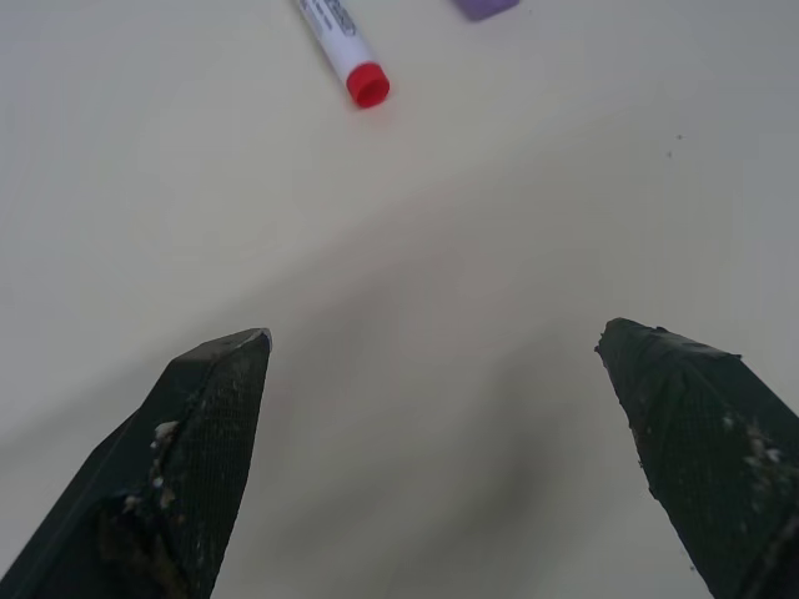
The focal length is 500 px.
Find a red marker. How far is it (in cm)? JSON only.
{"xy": [340, 41], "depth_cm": 16.9}
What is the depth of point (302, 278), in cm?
14.7
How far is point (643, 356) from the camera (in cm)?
8.5
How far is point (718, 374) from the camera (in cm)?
7.1
